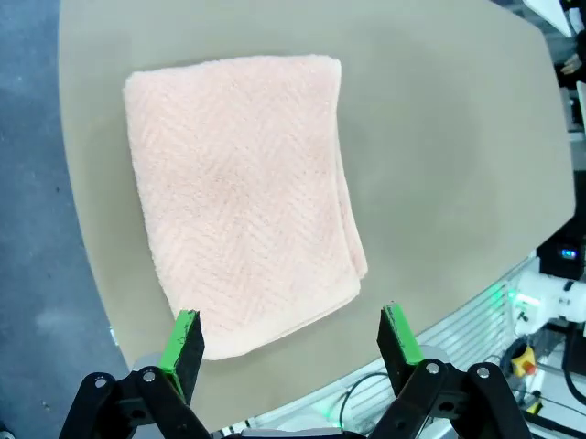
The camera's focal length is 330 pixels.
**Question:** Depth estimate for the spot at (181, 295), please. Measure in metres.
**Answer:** 0.253

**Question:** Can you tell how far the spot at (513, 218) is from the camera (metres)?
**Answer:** 0.571

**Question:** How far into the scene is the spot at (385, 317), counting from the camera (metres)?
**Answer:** 0.126

